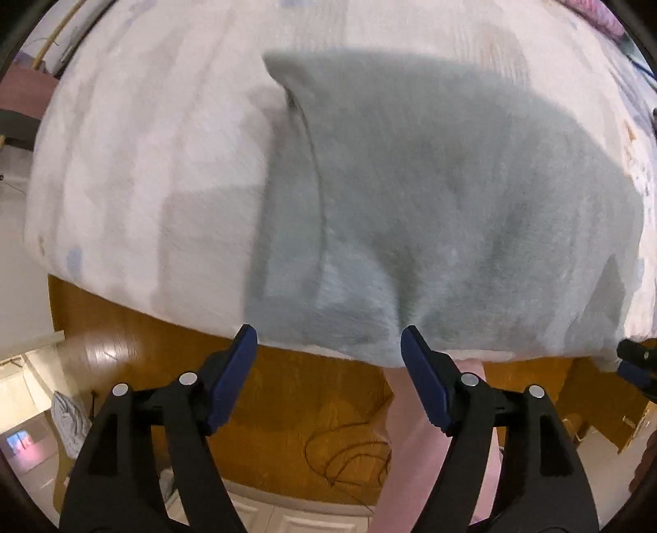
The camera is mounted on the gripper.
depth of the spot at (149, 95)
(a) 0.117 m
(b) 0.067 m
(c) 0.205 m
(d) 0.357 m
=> c
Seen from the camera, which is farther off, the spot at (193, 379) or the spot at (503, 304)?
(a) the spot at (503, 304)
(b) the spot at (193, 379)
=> a
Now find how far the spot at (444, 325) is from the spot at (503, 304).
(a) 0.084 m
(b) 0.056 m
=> b
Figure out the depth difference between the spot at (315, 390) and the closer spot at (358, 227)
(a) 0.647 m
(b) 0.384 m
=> a
